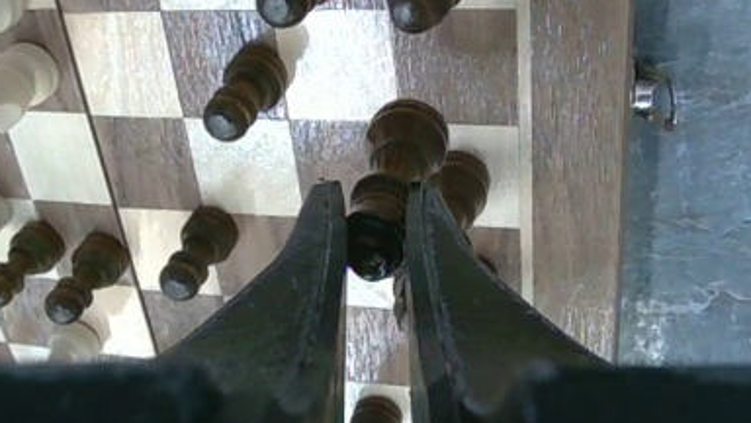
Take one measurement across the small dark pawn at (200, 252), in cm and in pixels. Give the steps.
Physical size ≈ 2.8 cm
Opposite edges: (176, 301), (221, 212)
Apparent size = √((221 - 176)² + (301 - 212)²) = 100 px
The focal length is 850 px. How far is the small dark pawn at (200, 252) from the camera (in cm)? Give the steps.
Distance = focal length × physical size / apparent size = 850 × 2.8 / 100 = 23.8 cm
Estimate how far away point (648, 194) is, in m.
0.237
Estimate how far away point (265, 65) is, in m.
0.208
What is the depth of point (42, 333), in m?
0.284
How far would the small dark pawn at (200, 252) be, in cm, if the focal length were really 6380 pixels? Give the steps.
Distance = focal length × physical size / apparent size = 6380 × 2.8 / 100 = 178.6 cm
